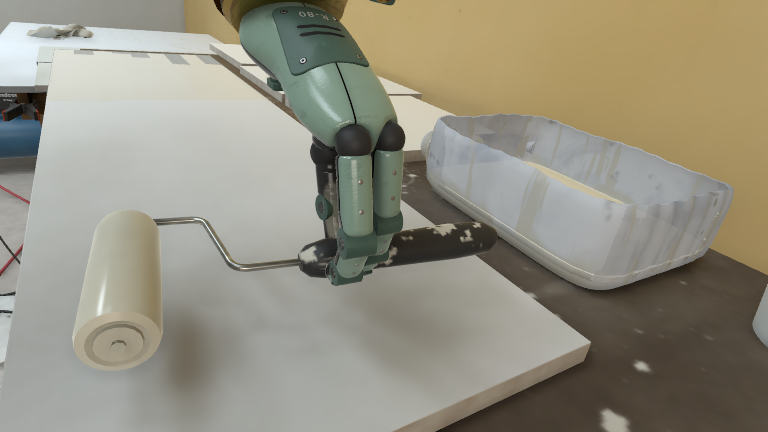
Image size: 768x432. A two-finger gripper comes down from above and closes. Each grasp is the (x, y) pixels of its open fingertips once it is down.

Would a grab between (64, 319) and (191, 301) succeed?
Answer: Yes

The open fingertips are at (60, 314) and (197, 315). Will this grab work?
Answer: Yes

